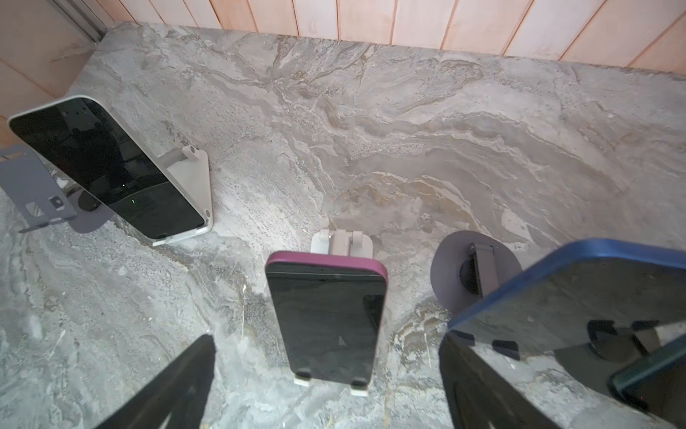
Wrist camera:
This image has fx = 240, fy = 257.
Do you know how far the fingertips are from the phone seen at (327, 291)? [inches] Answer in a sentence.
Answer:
From the fingertips, the distance to the phone seen at (327, 291) comes to 1.9 inches.
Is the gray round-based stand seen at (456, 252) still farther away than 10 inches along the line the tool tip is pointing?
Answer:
no
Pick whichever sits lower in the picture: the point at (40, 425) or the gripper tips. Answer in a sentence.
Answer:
In the picture, the point at (40, 425) appears lower than the gripper tips.
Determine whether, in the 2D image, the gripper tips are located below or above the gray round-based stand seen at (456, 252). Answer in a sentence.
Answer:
The gripper tips appear below the gray round-based stand seen at (456, 252) in the 2D image.
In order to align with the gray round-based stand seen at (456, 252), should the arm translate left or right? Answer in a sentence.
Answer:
The gray round-based stand seen at (456, 252) is positioned to the gripper's right.
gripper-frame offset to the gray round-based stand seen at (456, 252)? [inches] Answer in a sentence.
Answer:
Measured from the fingertips in the gripper's frame, the gray round-based stand seen at (456, 252) lies 5.4 inches to the right, 2.4 inches down and 5.5 inches forward.
